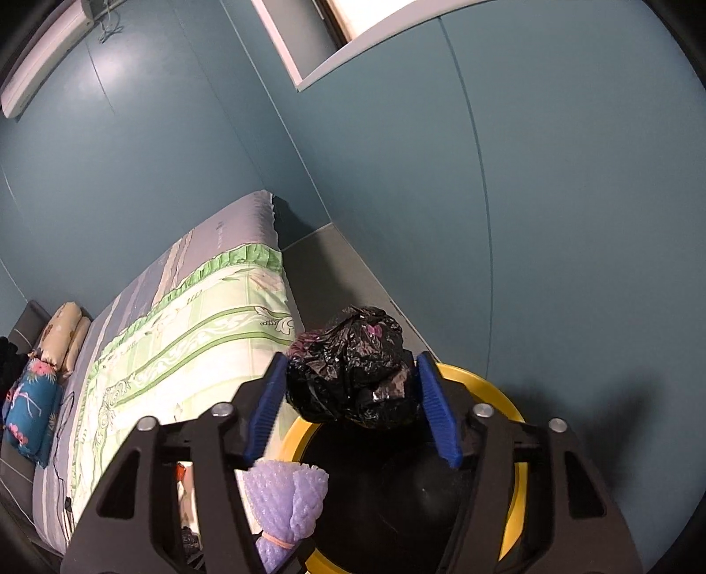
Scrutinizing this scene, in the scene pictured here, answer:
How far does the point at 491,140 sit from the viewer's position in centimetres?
18.3

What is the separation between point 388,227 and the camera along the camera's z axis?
2.116 feet

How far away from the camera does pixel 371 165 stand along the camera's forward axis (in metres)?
0.508

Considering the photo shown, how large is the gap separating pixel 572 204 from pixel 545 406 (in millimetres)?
301

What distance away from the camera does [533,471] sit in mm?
51

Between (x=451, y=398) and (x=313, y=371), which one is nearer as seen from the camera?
(x=451, y=398)

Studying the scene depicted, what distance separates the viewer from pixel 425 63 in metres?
0.185

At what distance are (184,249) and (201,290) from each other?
0.786 m

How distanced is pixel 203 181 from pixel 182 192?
5.86 inches

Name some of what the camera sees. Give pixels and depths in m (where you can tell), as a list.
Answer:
- teal wall (530, 199): 0.181 m
- bin (520, 492)
- crumpled black plastic bag (353, 367): 0.110 m

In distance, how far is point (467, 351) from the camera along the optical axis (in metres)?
0.533

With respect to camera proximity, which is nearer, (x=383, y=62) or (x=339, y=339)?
(x=339, y=339)

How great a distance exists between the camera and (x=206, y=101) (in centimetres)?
109.7

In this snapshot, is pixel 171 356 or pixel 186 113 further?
pixel 186 113

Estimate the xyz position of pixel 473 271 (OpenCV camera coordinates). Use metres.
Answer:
(0.166, -0.021, 0.348)

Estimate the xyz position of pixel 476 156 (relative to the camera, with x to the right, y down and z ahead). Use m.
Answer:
(0.116, -0.123, 0.216)

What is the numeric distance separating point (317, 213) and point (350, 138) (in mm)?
1247

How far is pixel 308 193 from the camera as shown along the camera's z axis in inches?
64.71
